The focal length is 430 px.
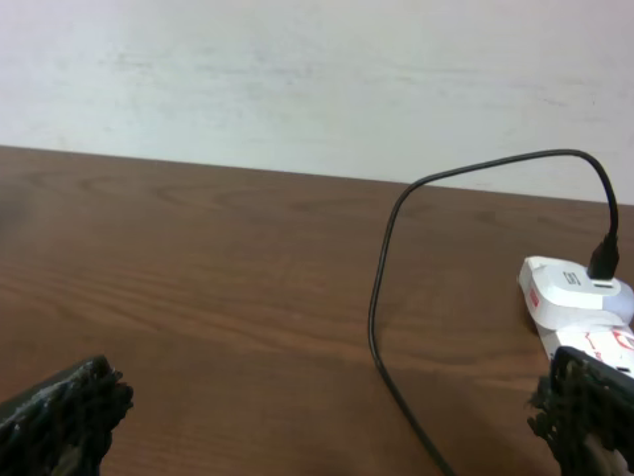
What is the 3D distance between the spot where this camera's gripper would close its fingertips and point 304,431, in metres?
0.20

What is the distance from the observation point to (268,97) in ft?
1.93

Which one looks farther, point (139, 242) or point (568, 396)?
point (139, 242)

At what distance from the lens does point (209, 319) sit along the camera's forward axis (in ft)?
1.18

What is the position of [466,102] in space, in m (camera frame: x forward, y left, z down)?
(0.549, -0.194, -0.175)

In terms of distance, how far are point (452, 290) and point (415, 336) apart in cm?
7.5

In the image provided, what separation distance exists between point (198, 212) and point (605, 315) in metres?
0.42

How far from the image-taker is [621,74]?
1.647 feet

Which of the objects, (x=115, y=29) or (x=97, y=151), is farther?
(x=97, y=151)

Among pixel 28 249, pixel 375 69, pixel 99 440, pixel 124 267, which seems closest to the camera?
pixel 99 440

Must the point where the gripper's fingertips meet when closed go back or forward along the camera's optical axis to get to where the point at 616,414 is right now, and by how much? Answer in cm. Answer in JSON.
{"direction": "back", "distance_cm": 2.4}

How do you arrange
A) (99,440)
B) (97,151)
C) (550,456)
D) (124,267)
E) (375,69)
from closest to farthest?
1. (99,440)
2. (550,456)
3. (124,267)
4. (375,69)
5. (97,151)

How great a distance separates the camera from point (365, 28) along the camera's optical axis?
52.5cm

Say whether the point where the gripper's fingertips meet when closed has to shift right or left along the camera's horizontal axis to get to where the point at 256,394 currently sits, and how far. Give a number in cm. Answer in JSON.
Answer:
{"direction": "left", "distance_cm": 4.2}

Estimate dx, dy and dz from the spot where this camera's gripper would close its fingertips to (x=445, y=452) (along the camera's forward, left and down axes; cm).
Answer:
(16.2, -7.7, 9.5)

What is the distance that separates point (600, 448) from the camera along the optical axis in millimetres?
77

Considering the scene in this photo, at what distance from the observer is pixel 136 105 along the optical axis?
0.63 meters

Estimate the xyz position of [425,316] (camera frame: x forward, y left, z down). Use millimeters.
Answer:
(362, -92, 66)

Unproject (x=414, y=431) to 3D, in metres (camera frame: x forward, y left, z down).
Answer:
(0.269, -0.061, 0.122)

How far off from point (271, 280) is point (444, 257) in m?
0.18

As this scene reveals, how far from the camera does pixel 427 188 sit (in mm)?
583

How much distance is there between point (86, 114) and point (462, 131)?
1.812ft

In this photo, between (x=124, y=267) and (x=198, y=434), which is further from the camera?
(x=124, y=267)

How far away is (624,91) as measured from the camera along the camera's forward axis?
0.51 m

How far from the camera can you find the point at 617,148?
544mm

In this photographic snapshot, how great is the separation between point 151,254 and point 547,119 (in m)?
0.51

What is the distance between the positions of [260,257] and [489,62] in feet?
1.20
